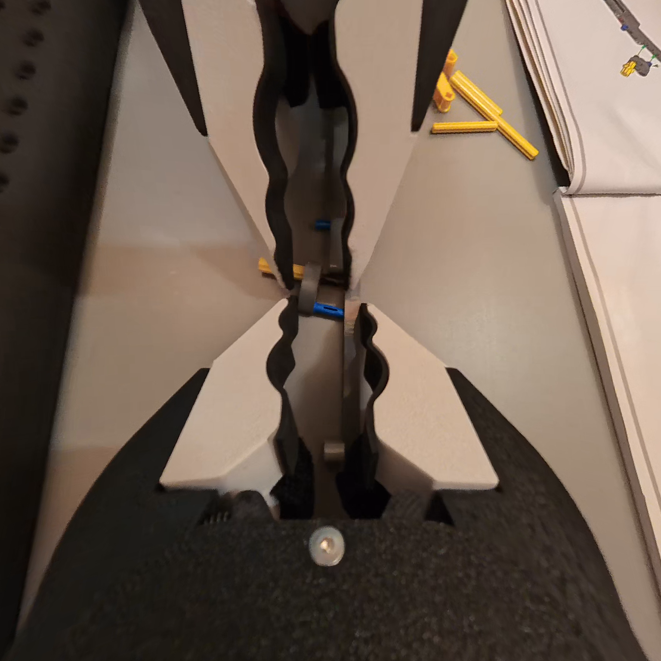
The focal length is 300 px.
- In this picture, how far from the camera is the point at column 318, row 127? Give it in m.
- 0.181 m
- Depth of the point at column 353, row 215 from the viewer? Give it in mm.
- 117 mm
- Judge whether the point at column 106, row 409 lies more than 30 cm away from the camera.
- No
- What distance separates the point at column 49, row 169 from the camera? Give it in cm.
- 14.7 cm
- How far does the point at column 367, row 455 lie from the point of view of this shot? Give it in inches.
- 2.9 in
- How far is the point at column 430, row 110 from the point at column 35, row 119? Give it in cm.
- 21.0 cm
